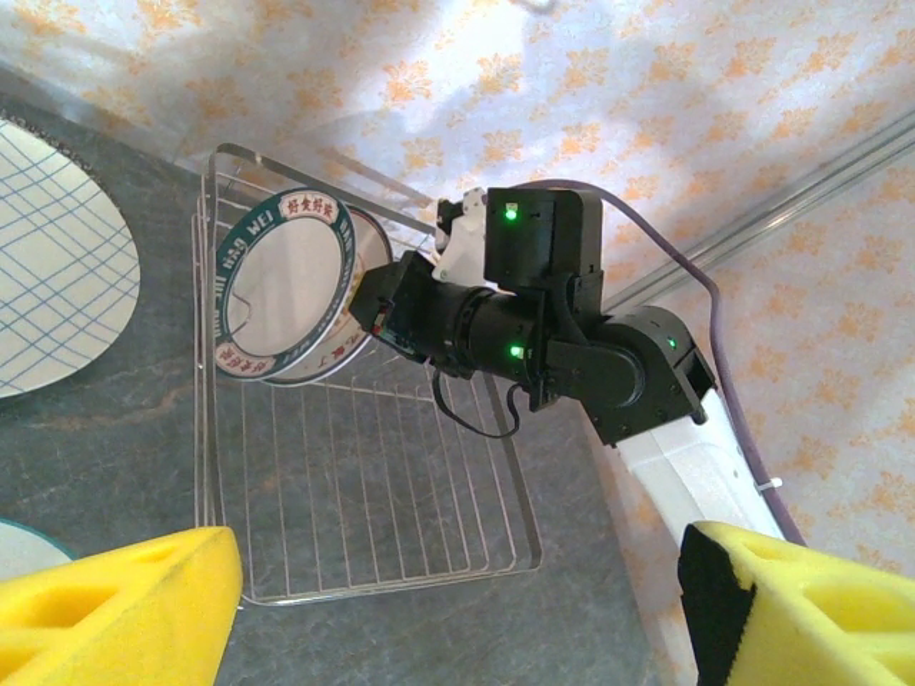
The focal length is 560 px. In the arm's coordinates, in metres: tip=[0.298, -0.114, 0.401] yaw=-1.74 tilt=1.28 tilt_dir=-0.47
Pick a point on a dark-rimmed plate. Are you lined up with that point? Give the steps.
Dark-rimmed plate: pixel (279, 287)
Where the gripper would land, going straight down: below the image
Gap right in the image ≈ 0.055 m
Gap up in the image ≈ 0.316 m
Image right, in the arm's axes = (cos(yaw), sin(yaw)) = (cos(-1.74), sin(-1.74)) = (-0.168, -0.986)
Image up, in the arm's axes = (-sin(yaw), cos(yaw)) = (0.986, -0.168)
Move = gap right · image right + gap up · image up = 0.055 · (-0.168, -0.986) + 0.316 · (0.986, -0.168) = (0.302, -0.107) m
New position = tip + move = (0.298, -0.114) + (0.302, -0.107) = (0.600, -0.221) m
Distance to move = √(0.302² + (-0.107)²) = 0.320 m
Lined up (within 0.02 m)? 0.320 ≥ 0.02, so no
